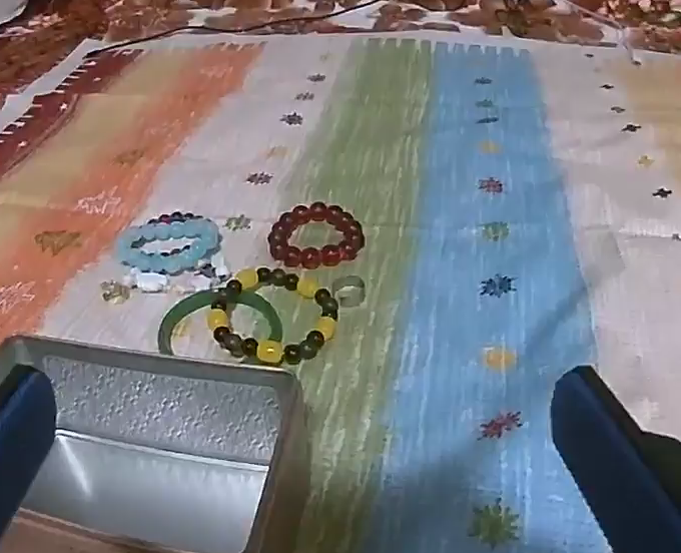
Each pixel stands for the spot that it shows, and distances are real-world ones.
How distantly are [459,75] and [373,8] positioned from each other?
0.282 metres

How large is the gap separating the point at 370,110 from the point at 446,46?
0.678 feet

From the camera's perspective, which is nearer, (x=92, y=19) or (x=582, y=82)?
(x=582, y=82)

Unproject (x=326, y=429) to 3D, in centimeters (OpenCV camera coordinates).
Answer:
(-0.6, 7.7, 30.5)

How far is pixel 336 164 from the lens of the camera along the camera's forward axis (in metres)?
0.519

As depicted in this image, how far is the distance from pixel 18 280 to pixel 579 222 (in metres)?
0.409

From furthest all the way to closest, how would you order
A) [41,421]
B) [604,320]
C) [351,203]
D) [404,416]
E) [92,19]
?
[92,19]
[351,203]
[604,320]
[404,416]
[41,421]

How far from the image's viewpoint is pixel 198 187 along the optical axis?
0.498 meters

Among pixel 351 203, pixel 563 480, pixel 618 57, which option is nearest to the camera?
pixel 563 480

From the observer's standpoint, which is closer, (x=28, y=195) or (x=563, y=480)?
(x=563, y=480)

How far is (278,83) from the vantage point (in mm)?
666

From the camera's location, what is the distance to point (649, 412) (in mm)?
285

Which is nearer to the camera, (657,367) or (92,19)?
(657,367)

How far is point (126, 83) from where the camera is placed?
710 millimetres

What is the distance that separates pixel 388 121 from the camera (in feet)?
1.887

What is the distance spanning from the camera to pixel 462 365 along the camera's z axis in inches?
13.05

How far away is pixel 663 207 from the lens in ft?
1.415

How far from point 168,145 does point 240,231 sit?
168 mm

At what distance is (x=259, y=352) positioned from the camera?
33.6cm

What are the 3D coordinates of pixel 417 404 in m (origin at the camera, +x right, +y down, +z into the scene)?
(0.040, 0.066, 0.313)

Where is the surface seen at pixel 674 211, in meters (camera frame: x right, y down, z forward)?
(0.260, -0.043, 0.426)

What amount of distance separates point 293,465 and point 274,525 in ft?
0.114

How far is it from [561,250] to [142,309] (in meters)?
0.281
